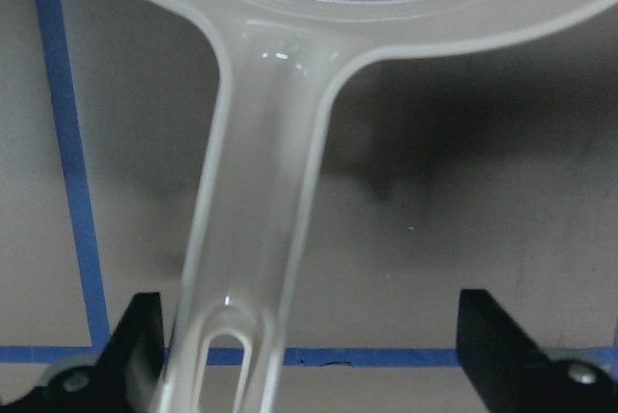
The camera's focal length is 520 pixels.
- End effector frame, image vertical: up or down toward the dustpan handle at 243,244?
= up
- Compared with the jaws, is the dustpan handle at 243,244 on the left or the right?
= left
